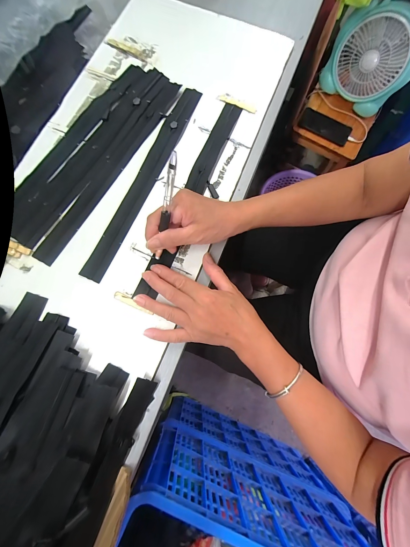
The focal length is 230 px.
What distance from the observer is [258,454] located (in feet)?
2.479

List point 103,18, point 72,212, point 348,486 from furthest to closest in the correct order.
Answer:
point 103,18
point 72,212
point 348,486

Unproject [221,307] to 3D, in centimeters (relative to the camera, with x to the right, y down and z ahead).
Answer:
(2.1, 4.3, 29.0)

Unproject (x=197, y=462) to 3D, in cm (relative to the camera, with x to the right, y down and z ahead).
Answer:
(-2.0, 48.1, 58.7)

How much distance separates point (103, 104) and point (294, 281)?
481mm

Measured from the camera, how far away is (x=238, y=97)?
1.746ft

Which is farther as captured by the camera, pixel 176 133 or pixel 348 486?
pixel 176 133

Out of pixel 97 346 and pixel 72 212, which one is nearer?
pixel 97 346

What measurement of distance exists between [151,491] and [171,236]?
439mm

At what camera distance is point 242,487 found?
55.9 cm

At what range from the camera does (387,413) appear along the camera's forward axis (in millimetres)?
219

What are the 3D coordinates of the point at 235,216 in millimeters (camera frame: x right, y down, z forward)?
(39, -72, 291)

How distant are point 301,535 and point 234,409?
19.76 inches

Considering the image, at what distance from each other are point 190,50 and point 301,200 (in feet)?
1.411

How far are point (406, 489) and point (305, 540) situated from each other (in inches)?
17.27

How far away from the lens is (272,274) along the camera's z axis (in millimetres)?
522

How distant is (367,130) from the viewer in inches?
30.08

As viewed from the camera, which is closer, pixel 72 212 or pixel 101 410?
pixel 101 410

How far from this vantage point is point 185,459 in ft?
1.864

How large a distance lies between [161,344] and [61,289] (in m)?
0.157

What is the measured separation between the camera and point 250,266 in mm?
529

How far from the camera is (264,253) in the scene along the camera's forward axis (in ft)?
1.712

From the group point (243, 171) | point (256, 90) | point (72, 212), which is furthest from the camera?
point (256, 90)
